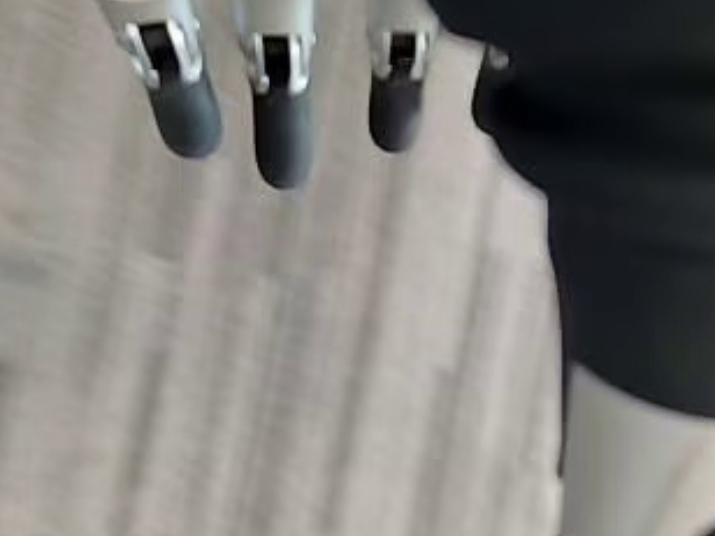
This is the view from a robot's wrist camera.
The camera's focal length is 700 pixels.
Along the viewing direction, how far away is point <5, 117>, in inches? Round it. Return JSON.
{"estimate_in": 22}
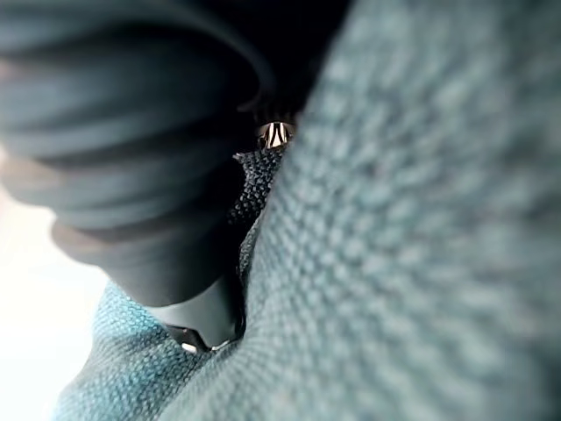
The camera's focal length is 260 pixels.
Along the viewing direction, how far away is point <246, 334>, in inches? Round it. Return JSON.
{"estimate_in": 3}
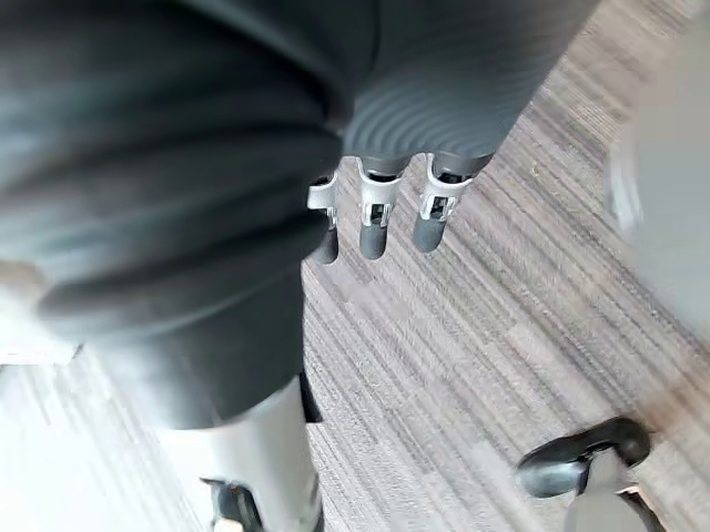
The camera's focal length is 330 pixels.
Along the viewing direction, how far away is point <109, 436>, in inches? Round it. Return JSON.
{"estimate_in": 39}
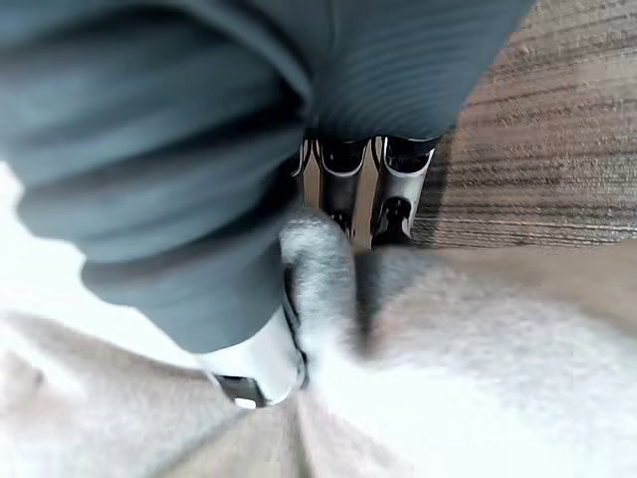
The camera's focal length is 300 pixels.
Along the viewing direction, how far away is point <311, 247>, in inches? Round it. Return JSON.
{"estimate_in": 3}
